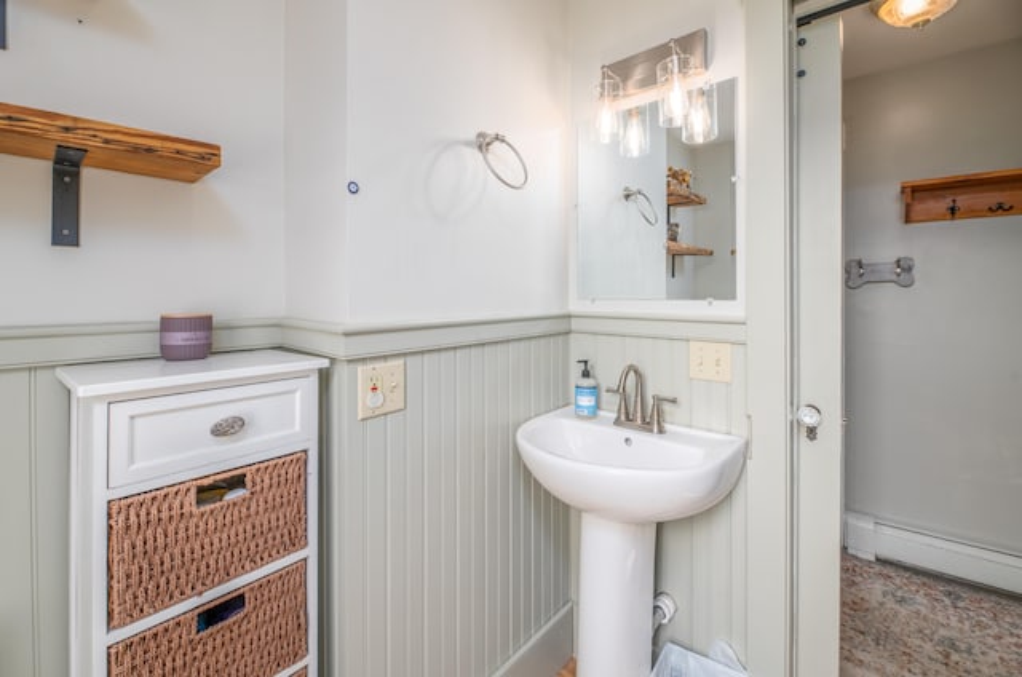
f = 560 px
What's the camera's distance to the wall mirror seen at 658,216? Roughly 161.4 cm
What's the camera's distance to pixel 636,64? Roughly 159.6 cm
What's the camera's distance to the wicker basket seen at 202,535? Roughly 98.5 cm
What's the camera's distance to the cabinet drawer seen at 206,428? Roughly 99.6 cm
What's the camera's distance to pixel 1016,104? Roughly 177.2 cm
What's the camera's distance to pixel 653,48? Roughly 156.1 cm
